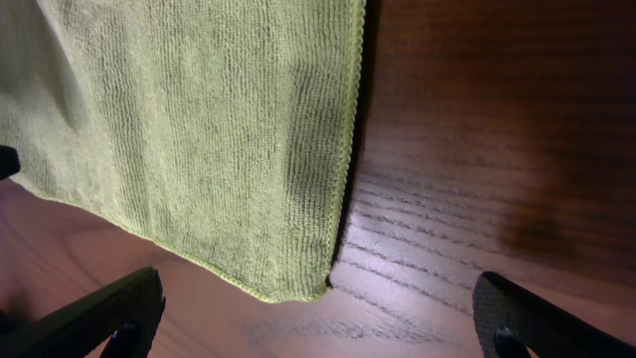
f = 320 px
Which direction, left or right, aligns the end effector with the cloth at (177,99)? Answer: Aligning the TCP with the cloth at (177,99) requires a shift to the left.
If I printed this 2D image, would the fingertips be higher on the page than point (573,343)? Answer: Yes.
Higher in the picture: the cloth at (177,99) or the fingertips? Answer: The cloth at (177,99) is higher in the picture.
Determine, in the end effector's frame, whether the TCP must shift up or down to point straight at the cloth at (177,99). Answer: In the tool frame, the vertical direction toward the cloth at (177,99) is up.
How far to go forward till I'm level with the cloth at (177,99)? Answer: The remaining forward travel before the fingers are even with the cloth at (177,99) is 0.087 metres.
